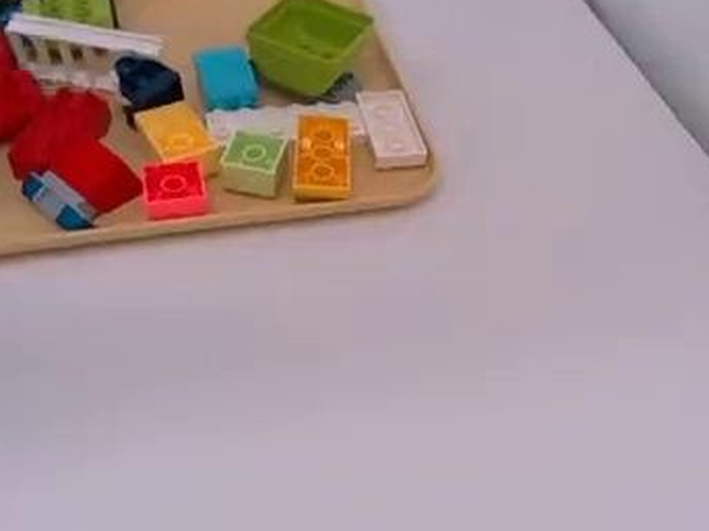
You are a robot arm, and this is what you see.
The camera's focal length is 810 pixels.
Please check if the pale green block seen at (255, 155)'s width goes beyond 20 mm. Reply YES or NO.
YES

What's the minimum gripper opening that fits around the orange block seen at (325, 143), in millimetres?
About 34 mm.

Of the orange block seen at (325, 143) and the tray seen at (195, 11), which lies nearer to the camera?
The orange block is closest.

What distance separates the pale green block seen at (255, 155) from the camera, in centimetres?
46.7 cm, roughly.

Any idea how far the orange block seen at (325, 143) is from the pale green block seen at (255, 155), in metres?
It's about 0.042 m.

